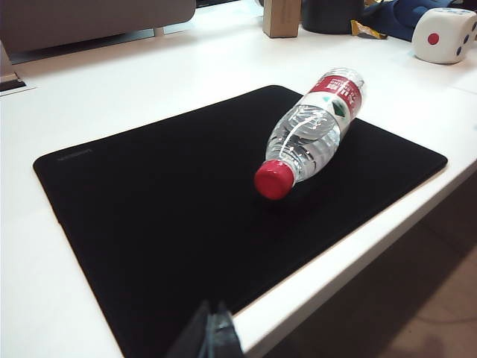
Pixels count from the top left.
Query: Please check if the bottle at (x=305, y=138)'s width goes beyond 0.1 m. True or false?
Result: False
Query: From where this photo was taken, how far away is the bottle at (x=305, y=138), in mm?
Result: Roughly 306 mm from the viewpoint.
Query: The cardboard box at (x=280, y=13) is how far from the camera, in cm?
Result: Around 74 cm.
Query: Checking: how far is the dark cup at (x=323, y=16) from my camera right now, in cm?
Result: It's roughly 78 cm from the lens.
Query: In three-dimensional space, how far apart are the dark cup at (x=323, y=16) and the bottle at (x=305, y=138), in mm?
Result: Just about 596 mm.
